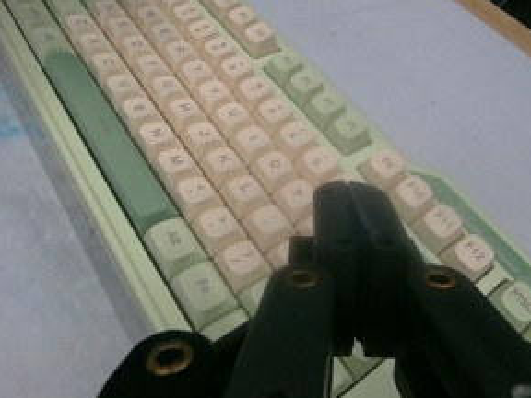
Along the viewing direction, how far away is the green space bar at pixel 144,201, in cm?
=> 16.5 cm
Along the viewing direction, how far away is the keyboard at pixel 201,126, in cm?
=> 19.3 cm
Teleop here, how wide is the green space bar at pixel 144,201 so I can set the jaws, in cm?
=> 1.7 cm
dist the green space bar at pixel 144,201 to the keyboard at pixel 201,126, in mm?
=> 49 mm
